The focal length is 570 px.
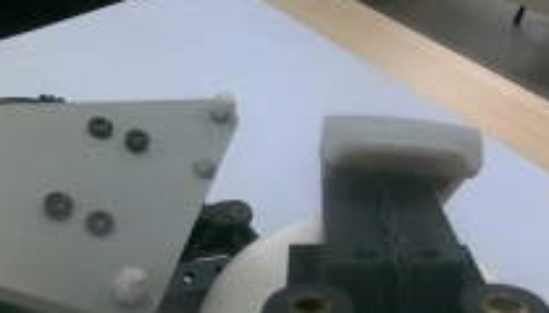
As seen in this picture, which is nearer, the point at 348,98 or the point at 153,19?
the point at 348,98

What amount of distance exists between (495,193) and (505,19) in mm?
1655

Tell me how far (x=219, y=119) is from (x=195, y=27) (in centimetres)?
34.8

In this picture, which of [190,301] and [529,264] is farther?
[529,264]

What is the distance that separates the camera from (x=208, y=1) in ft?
1.61

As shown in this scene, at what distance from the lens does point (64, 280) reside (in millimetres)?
87

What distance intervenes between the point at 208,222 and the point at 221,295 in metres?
0.06

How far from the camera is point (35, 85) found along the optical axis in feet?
1.31

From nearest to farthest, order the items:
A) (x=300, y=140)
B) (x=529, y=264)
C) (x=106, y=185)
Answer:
(x=106, y=185)
(x=529, y=264)
(x=300, y=140)

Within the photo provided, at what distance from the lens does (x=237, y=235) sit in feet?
0.62

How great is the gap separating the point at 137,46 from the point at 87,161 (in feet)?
1.15

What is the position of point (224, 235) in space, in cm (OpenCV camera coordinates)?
(-1.6, 2.6, 18.8)

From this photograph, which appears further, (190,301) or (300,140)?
(300,140)

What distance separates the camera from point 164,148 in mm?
114

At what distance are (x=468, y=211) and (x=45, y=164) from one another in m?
0.26

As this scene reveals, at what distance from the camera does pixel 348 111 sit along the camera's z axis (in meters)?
0.38

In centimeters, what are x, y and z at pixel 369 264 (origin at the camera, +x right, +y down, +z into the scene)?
(1.3, 1.5, 7.9)

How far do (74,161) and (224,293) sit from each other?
0.05m

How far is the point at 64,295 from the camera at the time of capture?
85 millimetres

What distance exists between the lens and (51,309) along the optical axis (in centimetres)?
8.5

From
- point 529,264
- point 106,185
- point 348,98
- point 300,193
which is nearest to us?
point 106,185

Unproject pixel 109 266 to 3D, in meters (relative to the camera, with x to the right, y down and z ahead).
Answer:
(-0.026, 0.017, 0.092)

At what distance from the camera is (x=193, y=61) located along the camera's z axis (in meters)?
0.42
